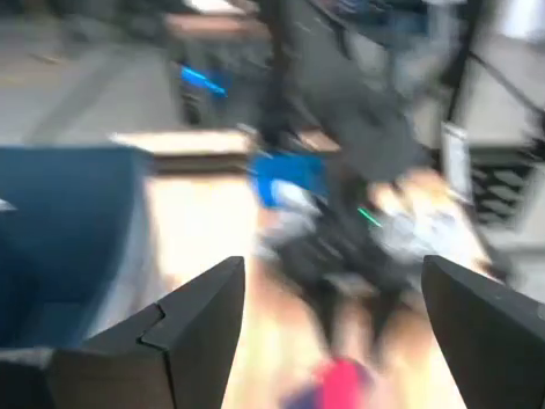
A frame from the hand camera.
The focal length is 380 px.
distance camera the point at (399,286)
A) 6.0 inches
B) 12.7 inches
B) 12.7 inches
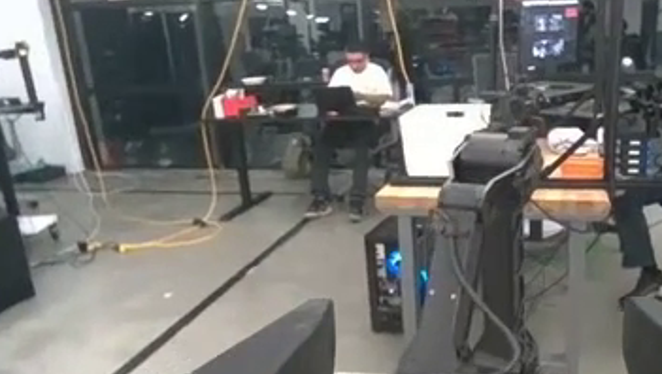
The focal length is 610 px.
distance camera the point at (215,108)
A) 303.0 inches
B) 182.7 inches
B) 182.7 inches
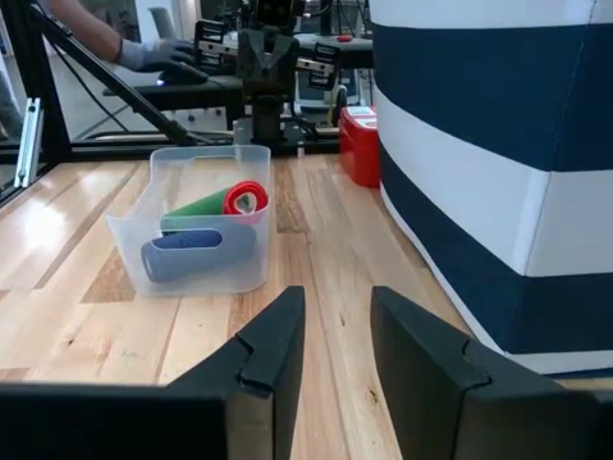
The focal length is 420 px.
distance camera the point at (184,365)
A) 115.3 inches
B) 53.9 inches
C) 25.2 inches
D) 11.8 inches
D) 11.8 inches
